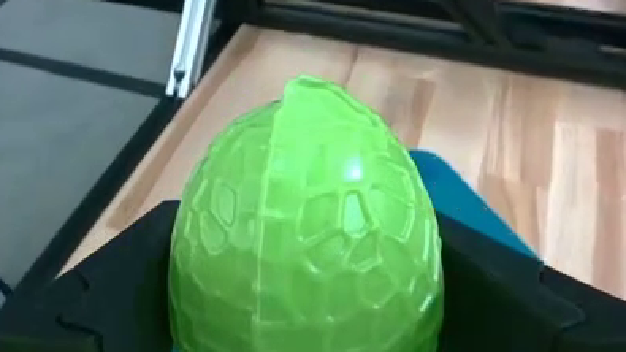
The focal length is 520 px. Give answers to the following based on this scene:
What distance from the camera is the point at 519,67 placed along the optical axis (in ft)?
1.376

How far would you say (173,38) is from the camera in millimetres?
1802

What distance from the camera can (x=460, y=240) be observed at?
0.293ft

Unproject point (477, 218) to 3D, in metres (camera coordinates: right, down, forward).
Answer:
(0.079, 0.020, 0.262)

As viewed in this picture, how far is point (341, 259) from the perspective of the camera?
0.075 metres

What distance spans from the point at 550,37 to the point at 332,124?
15.49 inches

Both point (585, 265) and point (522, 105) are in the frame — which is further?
point (522, 105)

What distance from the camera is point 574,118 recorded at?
1.282ft

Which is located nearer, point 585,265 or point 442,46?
point 585,265

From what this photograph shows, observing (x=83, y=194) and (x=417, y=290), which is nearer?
(x=417, y=290)

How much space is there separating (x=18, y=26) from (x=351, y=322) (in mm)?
2247

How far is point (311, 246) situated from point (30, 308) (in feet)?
0.121

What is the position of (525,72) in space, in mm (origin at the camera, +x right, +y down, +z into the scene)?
(166, -83, 421)

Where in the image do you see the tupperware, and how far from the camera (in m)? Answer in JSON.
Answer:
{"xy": [473, 210], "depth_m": 0.265}

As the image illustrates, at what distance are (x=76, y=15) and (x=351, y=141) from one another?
7.094 ft

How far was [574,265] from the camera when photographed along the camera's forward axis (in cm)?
31.8

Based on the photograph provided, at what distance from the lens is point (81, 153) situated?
1.468 meters

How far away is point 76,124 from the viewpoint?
60.80 inches
